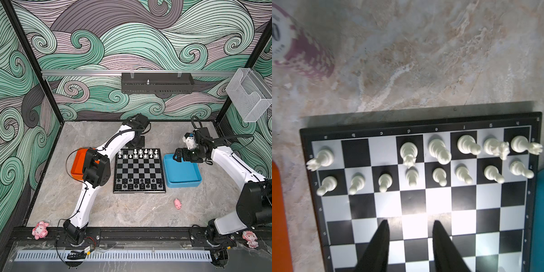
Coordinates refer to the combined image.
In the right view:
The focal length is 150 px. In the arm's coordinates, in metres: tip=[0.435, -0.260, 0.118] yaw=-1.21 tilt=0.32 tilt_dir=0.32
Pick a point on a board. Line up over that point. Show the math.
Board: at (419, 123)
Going straight down, the gripper lands at: (407, 174)
Offset right in the picture ~ 0.014 m
Offset up in the picture ~ 0.056 m
Picture right, in the arm's axes = (cos(yaw), sin(yaw)) = (cos(-1.21), sin(-1.21)) = (0.353, -0.936)
Picture up, in the arm's axes = (-sin(yaw), cos(yaw)) = (0.936, 0.353)
Move = offset right * picture right + offset up * picture up = 0.014 * (0.353, -0.936) + 0.056 * (0.936, 0.353) = (0.057, 0.007) m
New position = tip + move = (0.435, -0.260) + (0.057, 0.007) = (0.492, -0.253) m
Distance to move = sqrt(0.057**2 + 0.007**2) = 0.057 m
Lined up before the move (within 0.02 m)? 0.057 >= 0.02, so no
